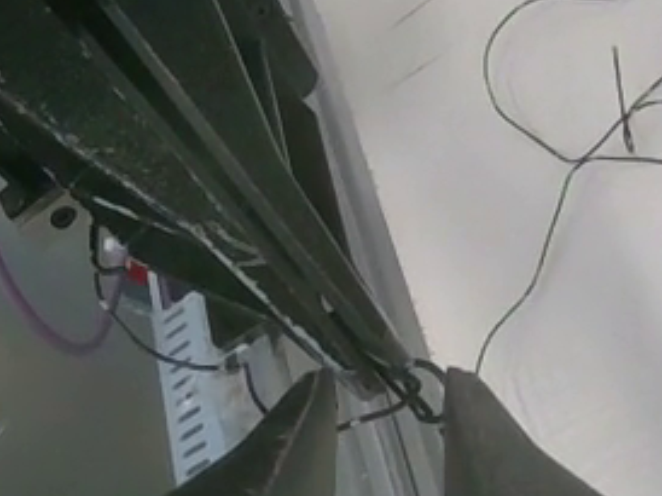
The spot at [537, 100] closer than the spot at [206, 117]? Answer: No
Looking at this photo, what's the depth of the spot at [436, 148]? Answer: I'd say 501mm.
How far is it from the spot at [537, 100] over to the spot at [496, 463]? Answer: Estimated: 390mm.
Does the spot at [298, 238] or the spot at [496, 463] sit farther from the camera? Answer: The spot at [298, 238], I'd say.
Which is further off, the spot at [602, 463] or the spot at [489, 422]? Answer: It's the spot at [602, 463].
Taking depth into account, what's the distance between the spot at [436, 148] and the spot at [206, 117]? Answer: ~348mm
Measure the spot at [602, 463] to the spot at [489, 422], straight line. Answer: That's roughly 282mm.
